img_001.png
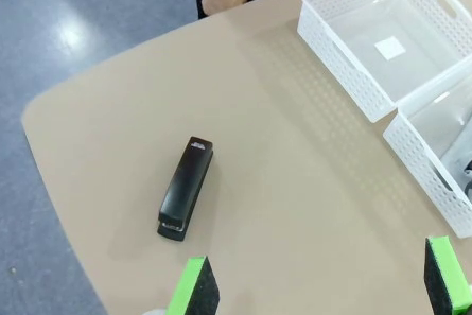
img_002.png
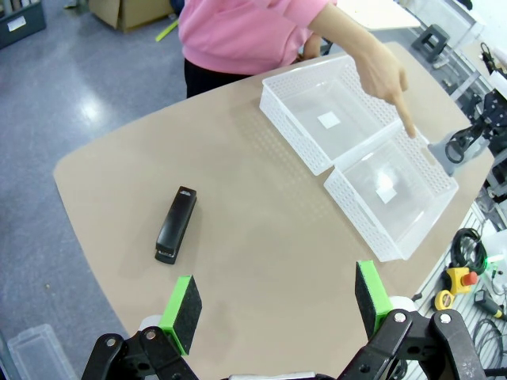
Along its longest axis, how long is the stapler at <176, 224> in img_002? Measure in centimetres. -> 11.9 centimetres
